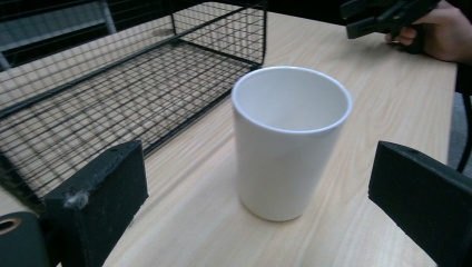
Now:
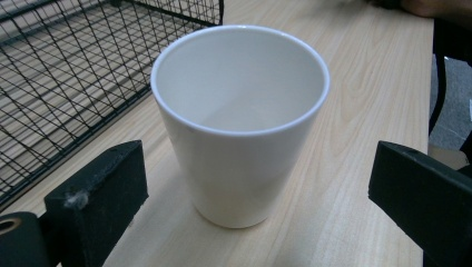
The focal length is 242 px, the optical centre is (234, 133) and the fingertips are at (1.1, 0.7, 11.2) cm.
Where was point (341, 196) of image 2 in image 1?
[364, 205]
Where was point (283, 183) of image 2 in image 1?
[313, 187]
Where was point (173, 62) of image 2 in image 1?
[241, 90]
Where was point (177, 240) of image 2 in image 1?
[227, 226]
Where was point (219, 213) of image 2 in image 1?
[264, 203]
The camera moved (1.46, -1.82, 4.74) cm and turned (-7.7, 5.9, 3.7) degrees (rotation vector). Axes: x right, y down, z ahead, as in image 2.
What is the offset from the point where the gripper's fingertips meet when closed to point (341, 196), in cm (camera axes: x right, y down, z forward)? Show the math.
In image 1: (364, 205)
Lens distortion: small
Without the rotation = (364, 205) rotated by (7.7, -5.9, -3.7) degrees = (333, 161)
Parallax in y = 161 − 196 = -35 px
Pixels from centre = 161 − 133 = 28 px
Depth = (focal length × move down − pixels from centre × move ahead) / parallax = (242 × (-1.82) − 28 × 4.74) / (-35) = (-440.44 − 132.72) / (-35) = -573.16 / (-35) = 16.4 cm
Right of the camera = (x − centre x) × depth / focal length = (341 − 234) × 16.4 / 242 = 7.3 cm
Down from the camera = (y − centre y) × depth / focal length = (196 − 133) × 16.4 / 242 = 4.3 cm
From the fingertips = (right, down, depth) − fingertips = (7.3, 4.3, 16.4) − (1.1, 0.7, 11.2) = (6.2, 3.6, 5.2) cm
Would the fingertips close on that exact spot? no
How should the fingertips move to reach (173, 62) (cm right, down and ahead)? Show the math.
In image 1: (241, 90)
Lens distortion: small
Without the rotation = (241, 90) rotated by (7.7, -5.9, -3.7) degrees = (212, 56)
Parallax in x = 212 − 173 = 39 px
Pixels from centre = 212 − 234 = -22 px
Depth = (focal length × move right − pixels from centre × move ahead) / parallax = (242 × 1.46 − (-22) × 4.74) / 39 = (353.32 − (-104.28)) / 39 = 457.6 / 39 = 11.7 cm
Right of the camera = (x − centre x) × depth / focal length = (173 − 234) × 11.7 / 242 = -2.9 cm
Down from the camera = (y − centre y) × depth / focal length = (62 − 133) × 11.7 / 242 = -3.4 cm
From the fingertips = (right, down, depth) − fingertips = (-2.9, -3.4, 11.7) − (1.1, 0.7, 11.2) = (-4.0, -4.1, 0.5) cm
Would the fingertips close on that exact spot? no
